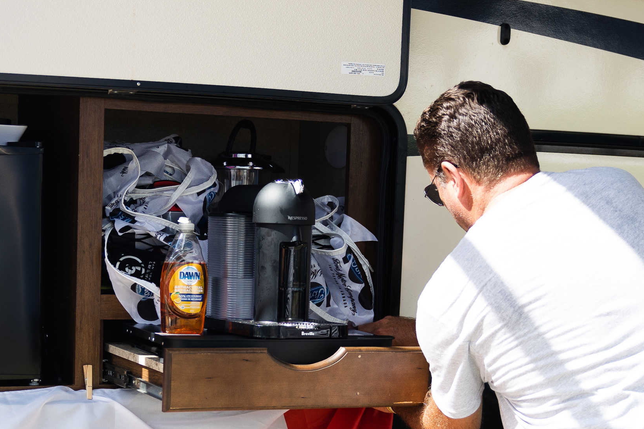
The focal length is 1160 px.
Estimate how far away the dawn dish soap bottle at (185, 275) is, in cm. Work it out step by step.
Opposite edges: (183, 217), (182, 335)
Physical size ≈ 24.0 cm
Size in pixels = √((183 - 182)² + (335 - 217)²) = 118 px
Distance = focal length · physical size / size in pixels = 1160 · 24.0 / 118 = 235.9 cm
